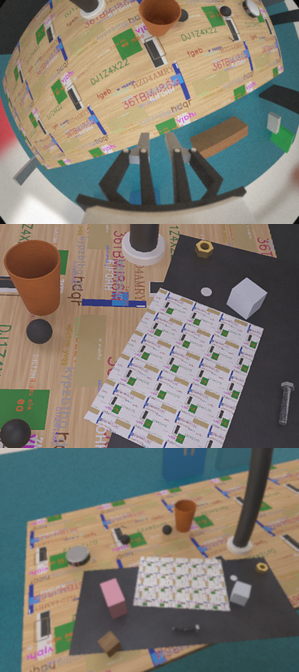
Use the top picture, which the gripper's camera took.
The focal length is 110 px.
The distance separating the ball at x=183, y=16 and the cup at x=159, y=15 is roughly 0.067 meters.
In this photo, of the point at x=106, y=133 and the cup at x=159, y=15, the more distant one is the point at x=106, y=133.
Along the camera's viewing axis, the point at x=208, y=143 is 1.169 meters out.
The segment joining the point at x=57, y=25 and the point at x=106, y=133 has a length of 0.482 meters.
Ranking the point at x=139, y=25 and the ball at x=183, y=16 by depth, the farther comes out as the point at x=139, y=25.
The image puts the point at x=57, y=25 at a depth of 0.240 meters.
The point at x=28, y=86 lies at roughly 0.318 meters from the camera.
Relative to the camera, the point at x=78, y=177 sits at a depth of 1.847 meters.
